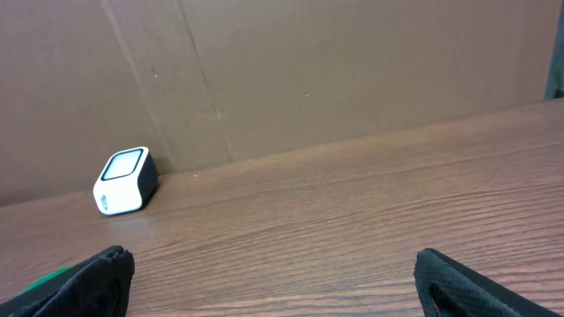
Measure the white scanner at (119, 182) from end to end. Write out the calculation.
Real size ≈ 12.4 cm
Edges: (93, 189), (157, 173)
Size in the image = sqrt((157 - 93)^2 + (189 - 173)^2) = 66 px
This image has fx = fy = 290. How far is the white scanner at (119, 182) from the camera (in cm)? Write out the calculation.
Distance = focal length * real size / size in the image = 290 * 12.4 / 66 = 54.5 cm
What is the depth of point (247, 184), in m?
0.55
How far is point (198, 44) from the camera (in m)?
0.56
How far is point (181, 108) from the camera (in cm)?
61.6
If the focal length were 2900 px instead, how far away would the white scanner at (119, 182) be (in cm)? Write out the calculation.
Distance = focal length * real size / size in the image = 2900 * 12.4 / 66 = 544.8 cm
